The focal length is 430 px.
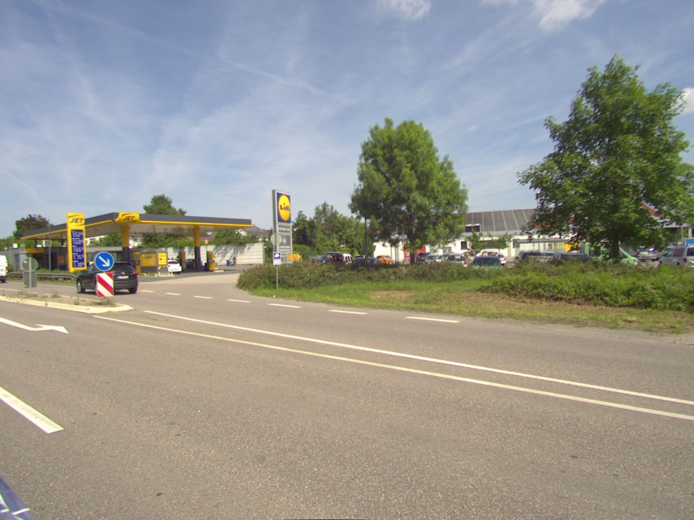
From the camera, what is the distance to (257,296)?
20.0 meters

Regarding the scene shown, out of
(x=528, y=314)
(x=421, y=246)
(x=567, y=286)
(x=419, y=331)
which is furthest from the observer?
(x=421, y=246)

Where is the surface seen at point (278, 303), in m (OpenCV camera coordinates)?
(-2.64, 1.64, 16.42)

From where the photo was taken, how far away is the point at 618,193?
19.7m

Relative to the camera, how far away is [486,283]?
18.1 m

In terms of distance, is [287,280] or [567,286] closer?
[567,286]

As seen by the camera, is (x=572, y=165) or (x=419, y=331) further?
(x=572, y=165)

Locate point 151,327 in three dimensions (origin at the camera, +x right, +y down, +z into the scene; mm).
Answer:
(-4695, 1568, 10189)

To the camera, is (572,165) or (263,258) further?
(263,258)

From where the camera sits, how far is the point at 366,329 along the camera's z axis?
9490 millimetres

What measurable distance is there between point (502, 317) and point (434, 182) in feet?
31.5

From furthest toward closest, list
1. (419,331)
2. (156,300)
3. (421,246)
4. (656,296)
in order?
1. (421,246)
2. (156,300)
3. (656,296)
4. (419,331)

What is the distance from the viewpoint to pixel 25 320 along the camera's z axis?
11806 mm

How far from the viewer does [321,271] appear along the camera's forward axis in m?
21.4

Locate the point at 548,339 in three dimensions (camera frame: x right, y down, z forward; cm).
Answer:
(363, 139, 797)

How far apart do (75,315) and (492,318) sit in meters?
12.1

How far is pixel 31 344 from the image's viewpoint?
808 cm

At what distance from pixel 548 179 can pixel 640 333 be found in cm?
1192

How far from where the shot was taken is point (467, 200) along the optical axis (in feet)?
68.1

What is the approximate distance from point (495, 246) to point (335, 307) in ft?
143

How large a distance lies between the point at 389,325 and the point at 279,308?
19.0 ft

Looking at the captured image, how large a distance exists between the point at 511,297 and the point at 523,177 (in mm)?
8911

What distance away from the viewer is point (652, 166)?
17.7 metres
